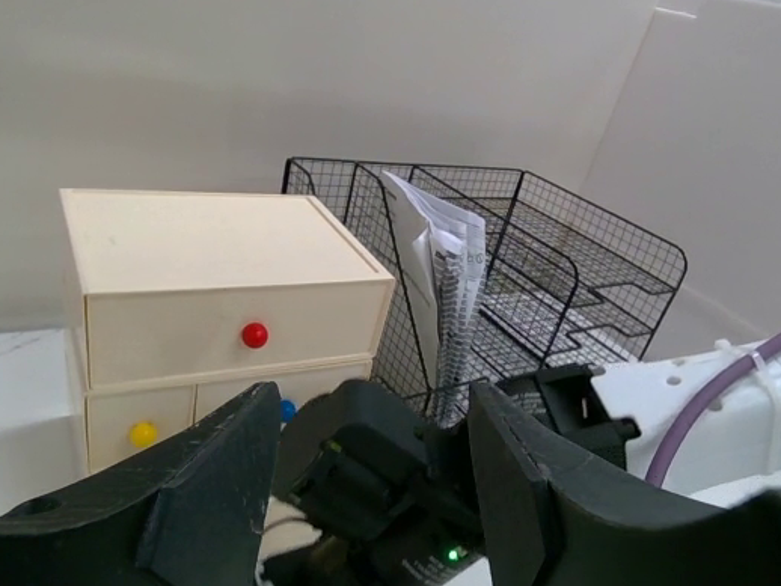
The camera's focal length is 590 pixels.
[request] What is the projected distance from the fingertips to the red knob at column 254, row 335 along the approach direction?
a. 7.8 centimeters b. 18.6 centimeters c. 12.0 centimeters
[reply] b.
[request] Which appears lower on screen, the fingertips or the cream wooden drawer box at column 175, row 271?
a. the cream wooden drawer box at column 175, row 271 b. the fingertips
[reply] b.
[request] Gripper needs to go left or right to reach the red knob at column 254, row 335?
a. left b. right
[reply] a.
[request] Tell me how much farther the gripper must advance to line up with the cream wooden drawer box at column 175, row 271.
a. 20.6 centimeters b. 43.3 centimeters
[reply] a.
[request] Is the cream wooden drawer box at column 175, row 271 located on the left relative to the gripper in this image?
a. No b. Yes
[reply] b.
